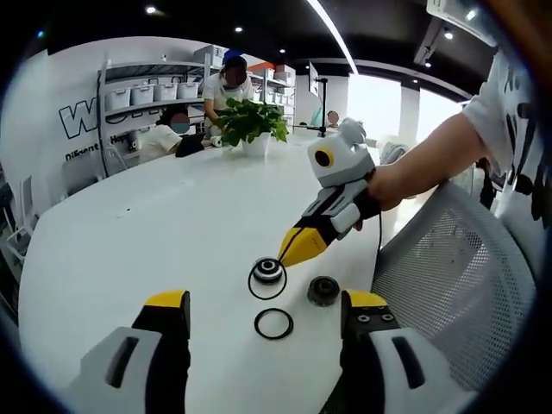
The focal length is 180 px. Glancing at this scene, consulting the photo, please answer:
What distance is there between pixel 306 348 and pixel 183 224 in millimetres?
338

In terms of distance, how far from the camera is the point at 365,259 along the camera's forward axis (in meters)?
0.290

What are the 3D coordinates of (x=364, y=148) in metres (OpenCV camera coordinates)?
(0.114, -0.077, 0.201)

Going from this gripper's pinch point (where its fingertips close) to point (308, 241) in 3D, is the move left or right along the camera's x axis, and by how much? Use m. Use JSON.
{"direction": "right", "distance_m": 0.031}

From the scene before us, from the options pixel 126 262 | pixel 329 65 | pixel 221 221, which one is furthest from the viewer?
pixel 329 65

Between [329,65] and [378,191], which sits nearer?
[378,191]

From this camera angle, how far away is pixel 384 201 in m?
0.225

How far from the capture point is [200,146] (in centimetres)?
107.1

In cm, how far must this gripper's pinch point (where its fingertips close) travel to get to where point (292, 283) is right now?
14.4

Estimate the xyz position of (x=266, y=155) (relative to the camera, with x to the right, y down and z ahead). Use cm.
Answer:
(-3.6, -28.3, 92.2)

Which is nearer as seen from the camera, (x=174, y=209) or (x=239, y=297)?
(x=239, y=297)

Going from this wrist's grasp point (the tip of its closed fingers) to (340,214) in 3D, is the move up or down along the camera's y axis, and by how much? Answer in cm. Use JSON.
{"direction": "up", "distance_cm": 5.4}

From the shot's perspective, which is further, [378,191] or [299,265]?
[299,265]

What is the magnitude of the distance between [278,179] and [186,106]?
2.600 metres

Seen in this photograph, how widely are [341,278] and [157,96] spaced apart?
8.009 ft

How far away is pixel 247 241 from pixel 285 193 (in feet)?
0.745

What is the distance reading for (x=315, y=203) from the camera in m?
0.242

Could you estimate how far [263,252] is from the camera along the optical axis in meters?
0.306

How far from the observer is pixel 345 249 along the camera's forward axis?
31.4cm

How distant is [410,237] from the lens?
249 mm

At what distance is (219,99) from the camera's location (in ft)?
4.039

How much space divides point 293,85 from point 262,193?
4627mm

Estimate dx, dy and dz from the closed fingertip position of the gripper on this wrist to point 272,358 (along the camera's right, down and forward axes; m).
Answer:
(-0.005, 0.105, 0.037)

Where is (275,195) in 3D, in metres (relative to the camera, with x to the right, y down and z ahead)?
(0.005, -0.041, 0.506)

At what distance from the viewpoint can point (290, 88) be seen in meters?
3.919

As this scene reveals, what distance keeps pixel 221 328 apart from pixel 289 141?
4.660 feet

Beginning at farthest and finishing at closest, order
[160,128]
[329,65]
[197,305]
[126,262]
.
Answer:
[329,65]
[160,128]
[126,262]
[197,305]
